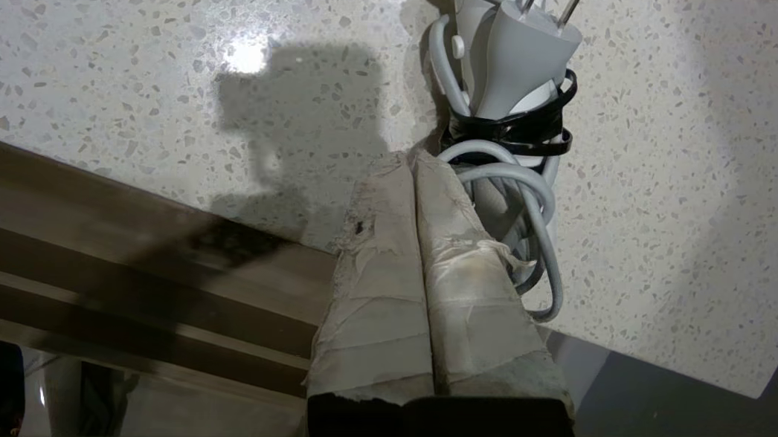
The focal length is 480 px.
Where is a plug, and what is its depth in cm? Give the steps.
Location: (534, 38)
Edge pixels: (490, 33), (569, 59)
Size in the image = sqrt((569 - 490)^2 + (59 - 33)^2) = 83 px
Real size: about 3.1 cm
Depth = focal length * real size / size in the image = 480 * 3.1 / 83 = 17.9 cm
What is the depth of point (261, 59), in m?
0.213
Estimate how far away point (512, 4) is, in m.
0.179
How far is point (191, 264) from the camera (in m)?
0.805
